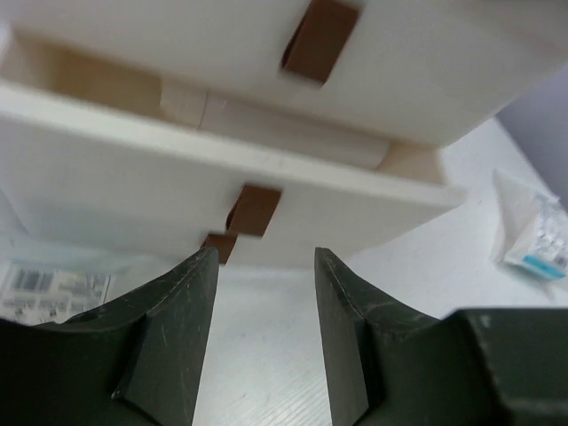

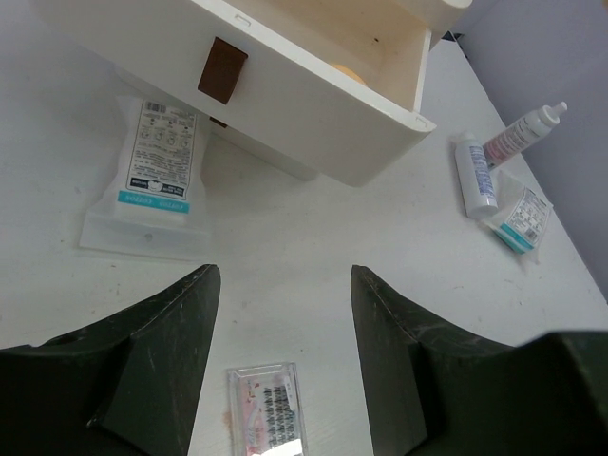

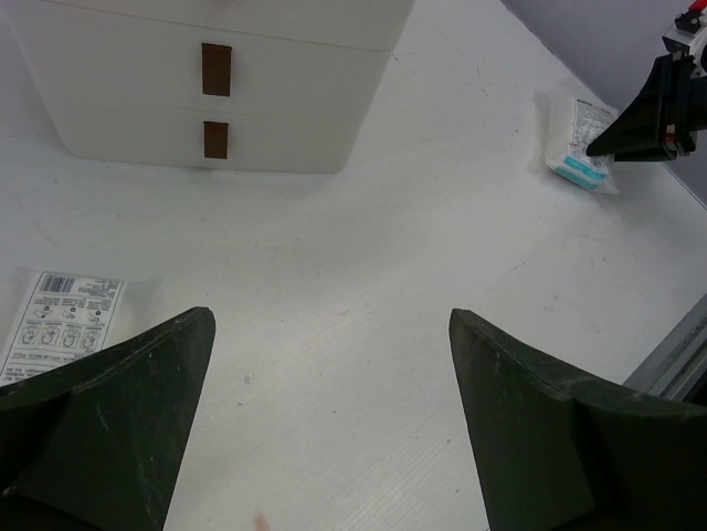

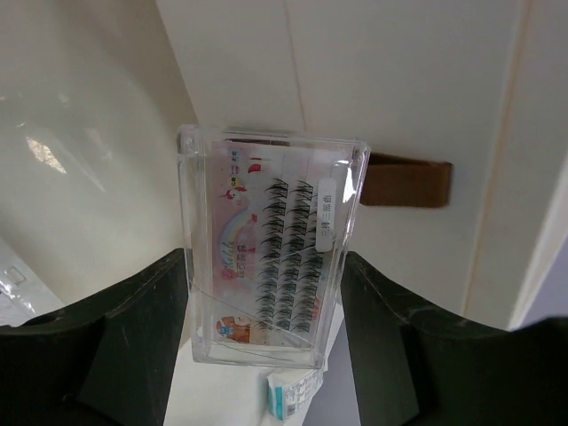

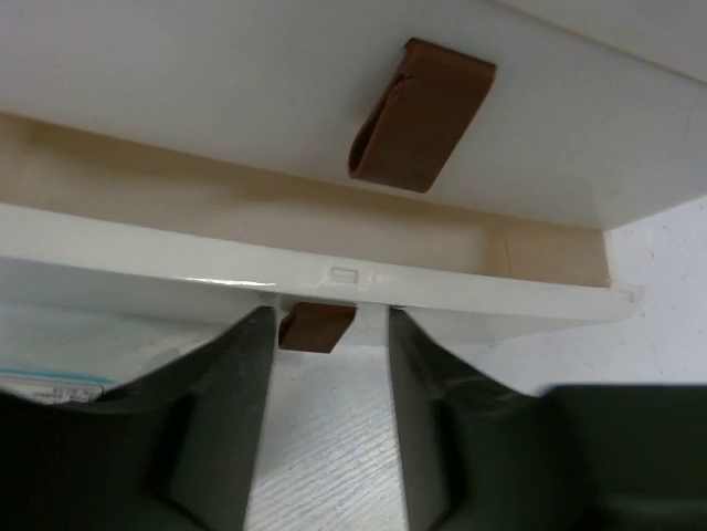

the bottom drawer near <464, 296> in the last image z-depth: 14 cm
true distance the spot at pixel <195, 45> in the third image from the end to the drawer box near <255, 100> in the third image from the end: 6 cm
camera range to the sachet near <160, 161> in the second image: 34 cm
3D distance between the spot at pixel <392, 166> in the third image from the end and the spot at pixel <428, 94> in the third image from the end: 14 cm
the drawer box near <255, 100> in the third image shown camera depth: 35 cm
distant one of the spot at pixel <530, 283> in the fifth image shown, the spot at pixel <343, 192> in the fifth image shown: the spot at pixel <343, 192> in the fifth image shown
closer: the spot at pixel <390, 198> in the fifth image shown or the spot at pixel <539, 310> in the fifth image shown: the spot at pixel <539, 310> in the fifth image shown
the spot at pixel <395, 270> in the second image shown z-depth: 48 cm
